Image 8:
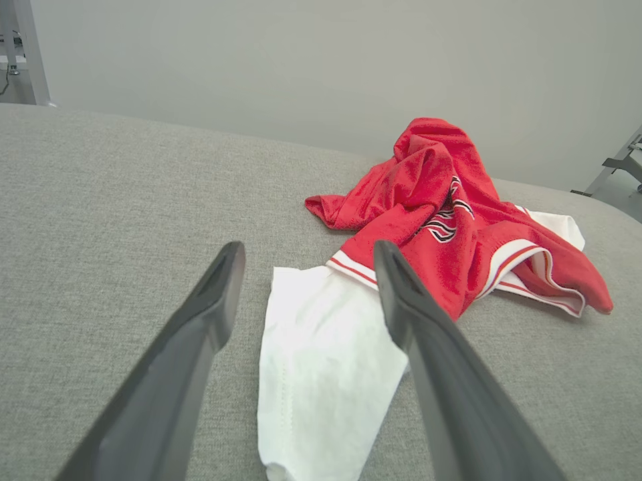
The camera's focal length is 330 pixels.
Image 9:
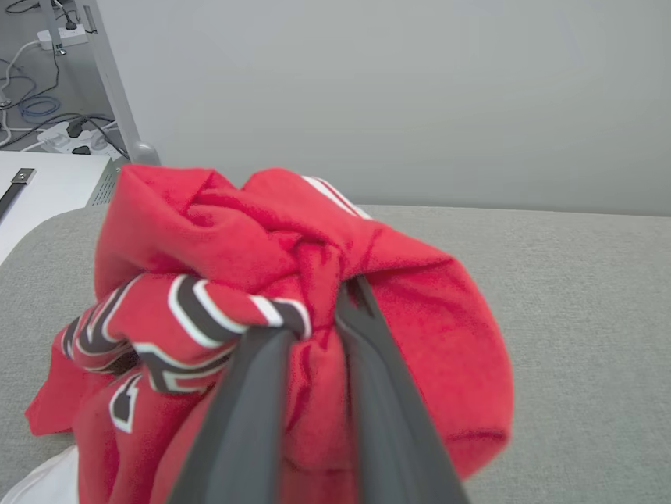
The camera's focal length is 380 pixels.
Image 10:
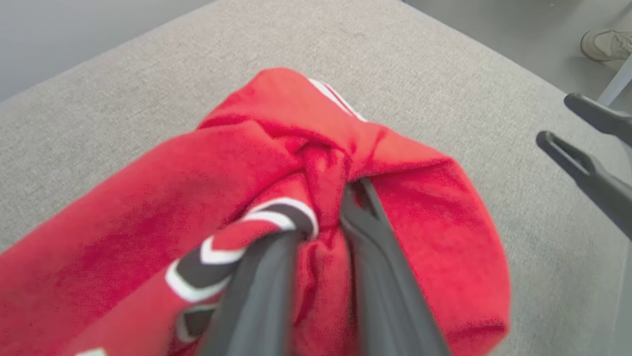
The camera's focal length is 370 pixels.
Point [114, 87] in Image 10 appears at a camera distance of 0.304 metres.
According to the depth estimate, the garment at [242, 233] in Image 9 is 0.081 metres from the camera.
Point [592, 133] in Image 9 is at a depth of 0.569 metres.
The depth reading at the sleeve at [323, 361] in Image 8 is 0.176 metres.
